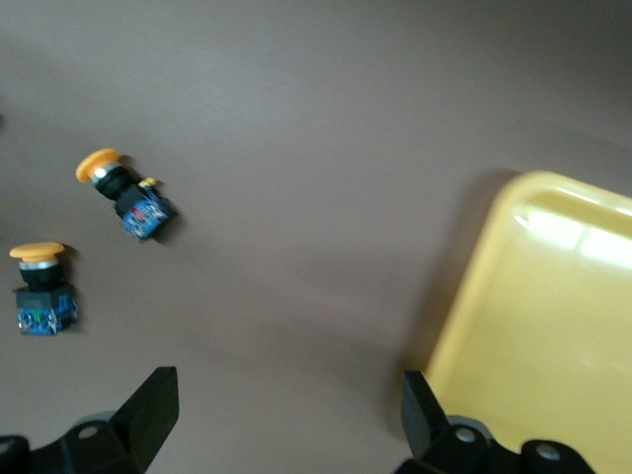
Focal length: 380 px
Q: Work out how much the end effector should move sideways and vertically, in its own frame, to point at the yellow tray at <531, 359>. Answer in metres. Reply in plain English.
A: To line the gripper up with the yellow tray at <531, 359> in its own frame, it should move 0.204 metres right and 0.070 metres down.
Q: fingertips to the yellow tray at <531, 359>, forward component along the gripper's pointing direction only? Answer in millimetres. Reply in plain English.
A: Along the gripper's pointing direction, the yellow tray at <531, 359> lies ahead of the fingertips by 168 millimetres.
